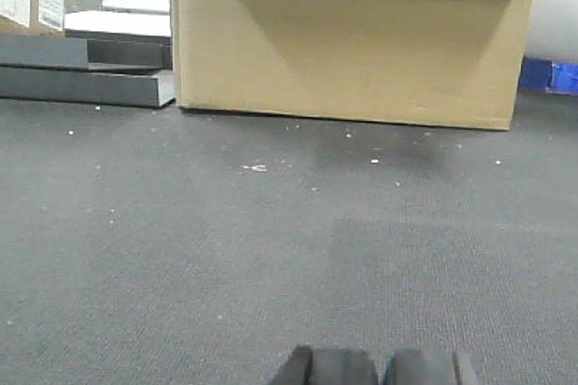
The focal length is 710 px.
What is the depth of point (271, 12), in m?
0.85
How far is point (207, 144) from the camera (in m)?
0.77
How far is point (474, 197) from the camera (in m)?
0.68
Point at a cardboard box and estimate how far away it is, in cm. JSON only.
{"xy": [340, 27], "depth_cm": 86.8}
